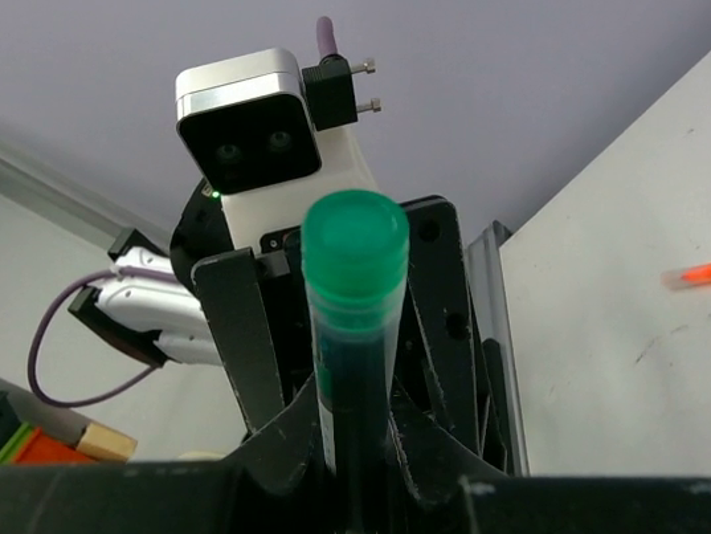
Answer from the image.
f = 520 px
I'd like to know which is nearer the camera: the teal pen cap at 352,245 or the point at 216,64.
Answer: the teal pen cap at 352,245
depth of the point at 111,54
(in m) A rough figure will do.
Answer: 0.59 m
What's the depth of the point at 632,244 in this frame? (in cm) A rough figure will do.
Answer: 44 cm
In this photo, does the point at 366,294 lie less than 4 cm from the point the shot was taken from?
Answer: no
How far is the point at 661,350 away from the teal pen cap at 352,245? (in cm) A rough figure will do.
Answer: 37 cm
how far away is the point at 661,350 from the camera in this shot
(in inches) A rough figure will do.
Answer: 14 in
